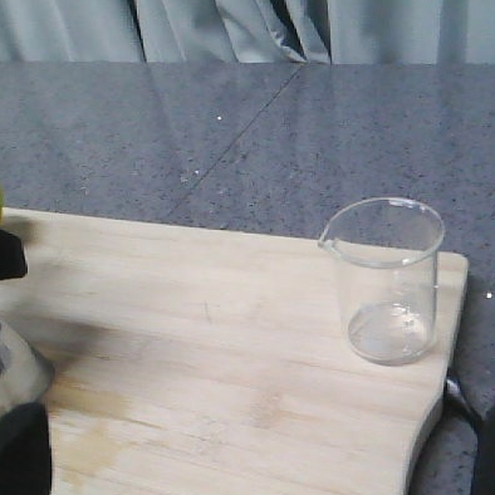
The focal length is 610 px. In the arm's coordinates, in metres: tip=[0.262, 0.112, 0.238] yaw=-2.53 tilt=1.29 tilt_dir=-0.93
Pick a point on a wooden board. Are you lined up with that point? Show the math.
Wooden board: at (233, 450)
Where the gripper would land, going straight down: below the image
Offset right in the image ≈ -0.031 m
Offset up in the image ≈ 0.084 m
Image right, in the arm's axes = (cos(yaw), sin(yaw)) = (cos(-2.53), sin(-2.53)) = (-0.819, -0.574)
Image up, in the arm's axes = (-sin(yaw), cos(yaw)) = (0.574, -0.819)
Move = offset right × image right + offset up × image up = -0.031 × (-0.819, -0.574) + 0.084 × (0.574, -0.819) = (0.074, -0.051) m
Target = tip + move = (0.262, 0.112) + (0.074, -0.051) = (0.336, 0.061) m
Distance to move = √(0.074² + (-0.051)²) = 0.090 m
Lined up (within 0.02 m)? 0.090 ≥ 0.02, so no
